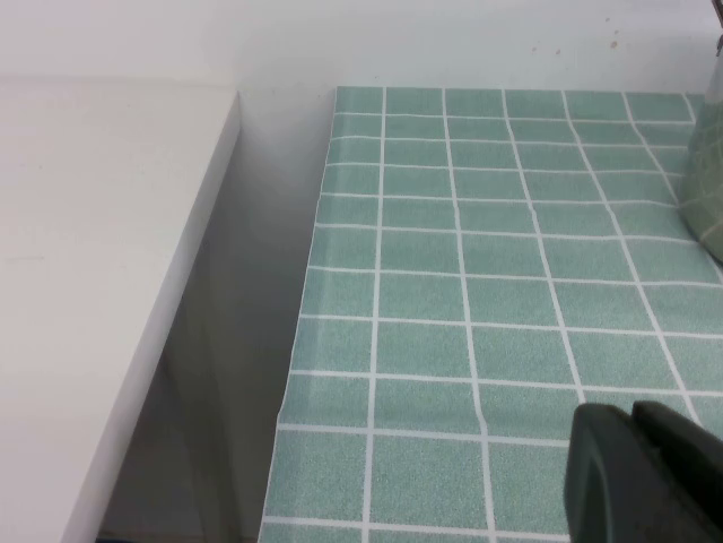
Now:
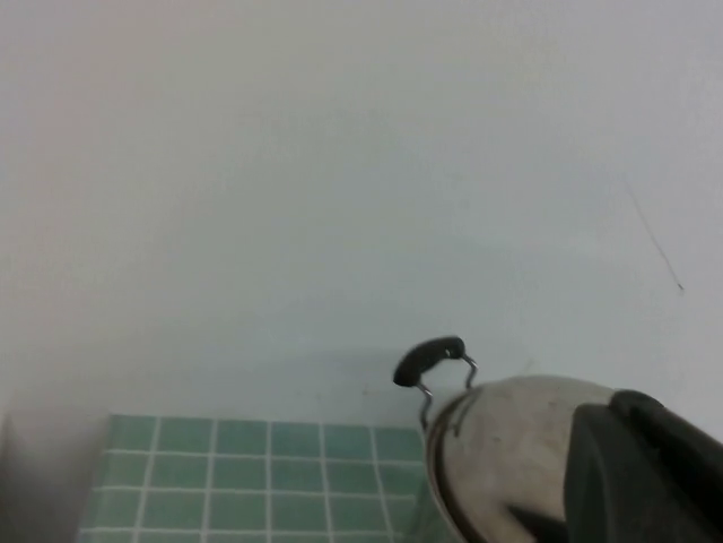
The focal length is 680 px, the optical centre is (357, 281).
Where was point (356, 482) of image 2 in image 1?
[613, 135]
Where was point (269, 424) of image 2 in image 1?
[502, 92]
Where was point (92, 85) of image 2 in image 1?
out of view
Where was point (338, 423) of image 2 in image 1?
[582, 91]
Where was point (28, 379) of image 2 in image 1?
[256, 43]
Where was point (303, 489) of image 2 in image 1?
[552, 140]
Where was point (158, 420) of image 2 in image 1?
[385, 89]
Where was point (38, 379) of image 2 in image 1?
[266, 43]
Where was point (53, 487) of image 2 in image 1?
[286, 177]
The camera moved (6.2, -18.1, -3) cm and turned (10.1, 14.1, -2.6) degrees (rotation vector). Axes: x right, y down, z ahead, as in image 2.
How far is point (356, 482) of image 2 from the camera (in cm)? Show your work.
Match in image 1: (613, 135)
Lens distortion: small
Corrected for the turn = (613, 135) rotated by (-10.1, -14.1, 2.6) degrees = (435, 270)
Parallax in y = 270 − 482 = -212 px
Pixels from centre = 270 − 281 = -11 px
Depth = (focal length × move down − pixels from centre × move ahead) ÷ parallax = (680 × (-18.1) − (-11) × (-3)) ÷ (-212) = (-12308 − 33) ÷ (-212) = -12341 ÷ (-212) = 58.2 cm
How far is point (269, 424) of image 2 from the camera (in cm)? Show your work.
Match in image 1: (502, 92)
Lens distortion: small
Corrected for the turn = (502, 92) rotated by (-10.1, -14.1, 2.6) degrees = (336, 222)
Parallax in y = 222 − 424 = -202 px
Pixels from centre = 222 − 281 = -59 px
Depth = (focal length × move down − pixels from centre × move ahead) ÷ parallax = (680 × (-18.1) − (-59) × (-3)) ÷ (-202) = (-12308 − 177) ÷ (-202) = -12485 ÷ (-202) = 61.8 cm
